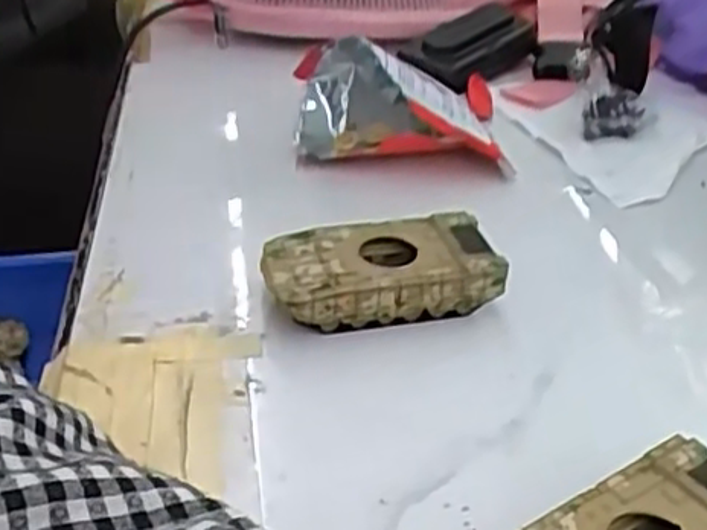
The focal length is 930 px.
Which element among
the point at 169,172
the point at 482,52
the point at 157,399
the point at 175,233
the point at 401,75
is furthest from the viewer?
the point at 175,233

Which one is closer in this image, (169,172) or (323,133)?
(323,133)

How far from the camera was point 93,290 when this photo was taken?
0.393 m

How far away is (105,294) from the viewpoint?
0.393m

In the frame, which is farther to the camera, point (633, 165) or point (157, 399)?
point (633, 165)

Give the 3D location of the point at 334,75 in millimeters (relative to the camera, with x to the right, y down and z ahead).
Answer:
(-11, -105, 514)

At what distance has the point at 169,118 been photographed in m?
0.725

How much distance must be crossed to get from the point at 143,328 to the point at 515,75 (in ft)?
1.132

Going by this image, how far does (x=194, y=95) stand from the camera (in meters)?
0.688

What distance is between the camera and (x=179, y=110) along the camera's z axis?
71.0 centimetres

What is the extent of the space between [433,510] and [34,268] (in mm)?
467

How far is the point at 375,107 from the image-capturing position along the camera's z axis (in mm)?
536

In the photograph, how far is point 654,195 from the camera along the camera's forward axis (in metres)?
0.488

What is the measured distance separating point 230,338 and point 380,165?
161 millimetres

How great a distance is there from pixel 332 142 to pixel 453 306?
0.515 feet

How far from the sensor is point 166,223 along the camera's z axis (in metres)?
0.901

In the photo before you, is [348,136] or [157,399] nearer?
[157,399]

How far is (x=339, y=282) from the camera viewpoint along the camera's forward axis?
36.7 cm

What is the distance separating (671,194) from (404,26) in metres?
0.241

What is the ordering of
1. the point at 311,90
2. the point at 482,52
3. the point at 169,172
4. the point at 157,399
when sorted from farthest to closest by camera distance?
the point at 169,172 → the point at 482,52 → the point at 311,90 → the point at 157,399

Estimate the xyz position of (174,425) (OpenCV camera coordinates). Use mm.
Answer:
(-64, 58, 335)

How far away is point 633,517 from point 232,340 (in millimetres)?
169

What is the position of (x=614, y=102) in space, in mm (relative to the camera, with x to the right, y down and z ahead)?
(153, -95, 538)
